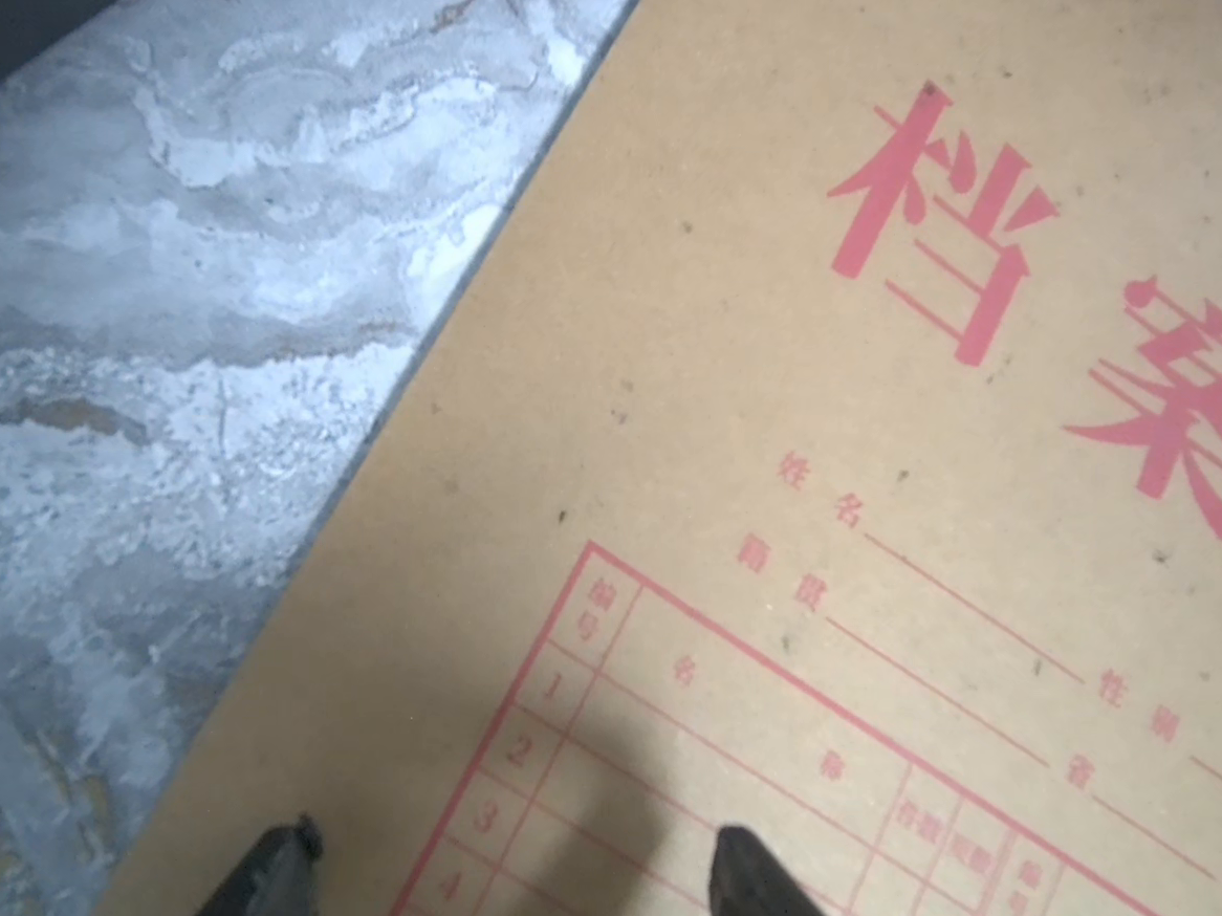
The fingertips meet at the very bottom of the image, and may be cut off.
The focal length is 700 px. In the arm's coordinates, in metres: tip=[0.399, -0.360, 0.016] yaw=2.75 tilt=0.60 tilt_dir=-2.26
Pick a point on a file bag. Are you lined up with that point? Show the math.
File bag: at (937, 531)
Spot straight below the gripper: (511, 867)
Gap right in the picture ≈ 0.070 m
Gap up in the picture ≈ 0.044 m
Picture right, in the arm's axes = (cos(yaw), sin(yaw)) = (cos(2.75), sin(2.75)) = (-0.924, 0.382)
Picture up, in the arm's axes = (-sin(yaw), cos(yaw)) = (-0.382, -0.924)
Move = gap right × picture right + gap up × picture up = 0.070 × (-0.924, 0.382) + 0.044 × (-0.382, -0.924) = (-0.081, -0.014) m
New position = tip + move = (0.399, -0.360) + (-0.081, -0.014) = (0.318, -0.374) m
Length of the move = √((-0.081)² + (-0.014)²) = 0.082 m
Lined up (within 0.02 m)? 0.082 ≥ 0.02, so no
